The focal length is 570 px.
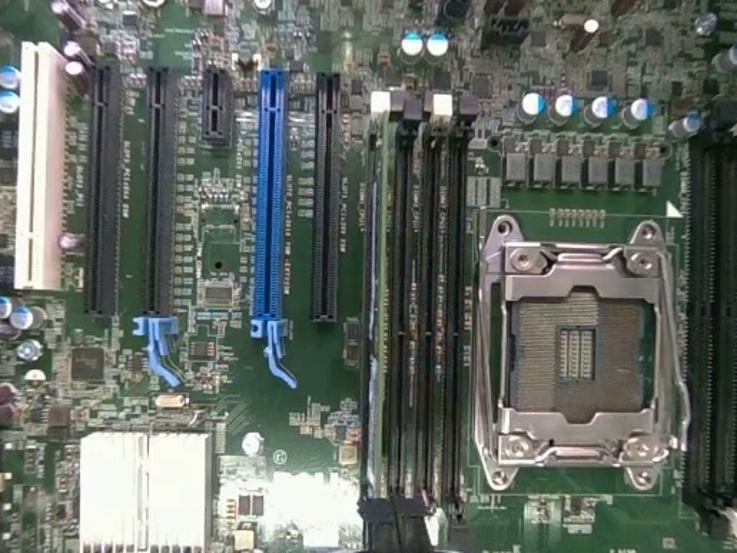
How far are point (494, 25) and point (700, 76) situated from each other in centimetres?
8.6

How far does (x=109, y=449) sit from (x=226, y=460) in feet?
0.14

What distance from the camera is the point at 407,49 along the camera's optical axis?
0.21 meters

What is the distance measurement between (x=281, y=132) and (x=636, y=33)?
144mm

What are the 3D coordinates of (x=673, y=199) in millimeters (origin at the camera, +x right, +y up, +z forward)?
(119, 30, 221)

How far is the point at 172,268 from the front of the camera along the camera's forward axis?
0.21 meters

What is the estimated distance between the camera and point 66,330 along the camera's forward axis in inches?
8.17

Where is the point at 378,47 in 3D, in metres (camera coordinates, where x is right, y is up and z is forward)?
(0.004, 0.087, 0.220)

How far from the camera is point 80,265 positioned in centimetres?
20.9

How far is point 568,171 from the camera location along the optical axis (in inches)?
8.40

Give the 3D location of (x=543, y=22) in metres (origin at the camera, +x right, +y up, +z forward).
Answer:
(0.068, 0.099, 0.223)

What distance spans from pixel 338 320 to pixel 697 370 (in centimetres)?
14.0

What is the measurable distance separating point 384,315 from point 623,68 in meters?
0.14

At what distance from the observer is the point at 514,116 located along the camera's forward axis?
0.22 metres

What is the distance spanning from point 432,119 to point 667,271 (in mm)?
107

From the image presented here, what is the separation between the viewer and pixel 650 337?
8.48 inches

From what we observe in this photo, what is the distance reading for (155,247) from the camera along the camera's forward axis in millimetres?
208

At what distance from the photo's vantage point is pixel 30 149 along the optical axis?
0.20m
